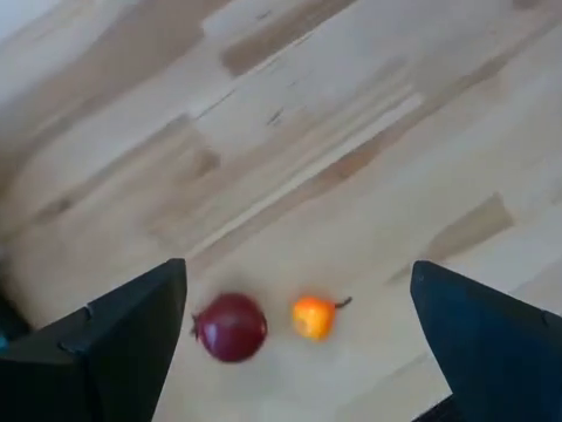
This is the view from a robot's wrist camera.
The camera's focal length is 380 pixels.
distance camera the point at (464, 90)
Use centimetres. roughly 29.3 centimetres
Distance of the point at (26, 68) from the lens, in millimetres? roughly 237 millimetres
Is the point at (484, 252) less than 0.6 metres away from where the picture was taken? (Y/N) Y
